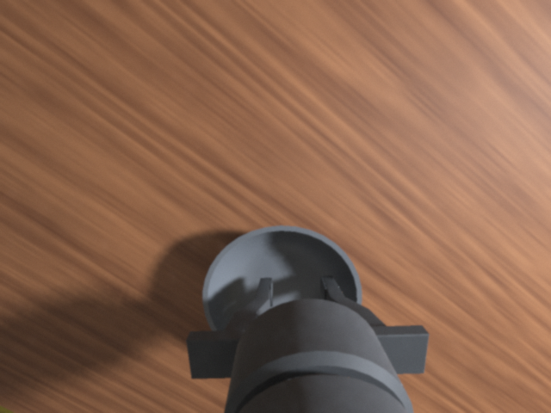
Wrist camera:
Tell me: pixel (217, 130) or pixel (81, 359), which is nearer the camera?
pixel (217, 130)

What's the camera's distance to pixel (315, 79)? I need it in centimetres. Just the number.
14.4

distance from pixel (81, 359) to the bowl at (280, 262)? I need it in centimetres. Just the number.
17.4

How far back from the lens is pixel (150, 27)? I need it in centimetres. Just the number.
13.8

Estimate how far from the lens the bowl at (280, 262) is. I need it in centimetres. Just the number.
16.5

please estimate depth for pixel (249, 206)
I need it in centimetres. Just the number.
16.0

